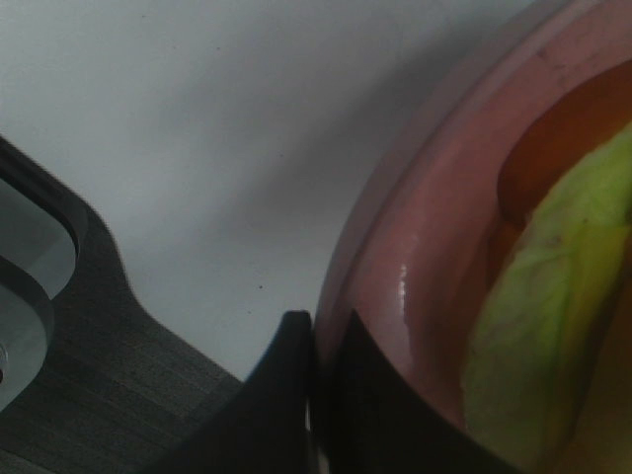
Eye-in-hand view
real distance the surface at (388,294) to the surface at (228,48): 13.6 centimetres.
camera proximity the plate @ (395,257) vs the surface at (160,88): The plate @ (395,257).
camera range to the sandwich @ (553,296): 11.6 centimetres.
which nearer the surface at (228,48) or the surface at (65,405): The surface at (228,48).
